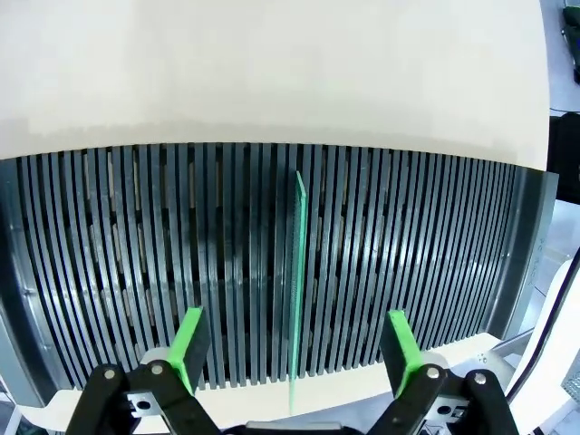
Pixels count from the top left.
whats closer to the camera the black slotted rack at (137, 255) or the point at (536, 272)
black slotted rack at (137, 255)
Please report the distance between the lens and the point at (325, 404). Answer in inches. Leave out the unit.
11.4
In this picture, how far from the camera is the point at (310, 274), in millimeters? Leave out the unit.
214
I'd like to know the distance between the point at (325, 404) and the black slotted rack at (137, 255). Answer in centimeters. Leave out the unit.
23.4
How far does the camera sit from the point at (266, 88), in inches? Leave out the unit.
7.7
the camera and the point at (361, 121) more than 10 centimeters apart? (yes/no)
yes
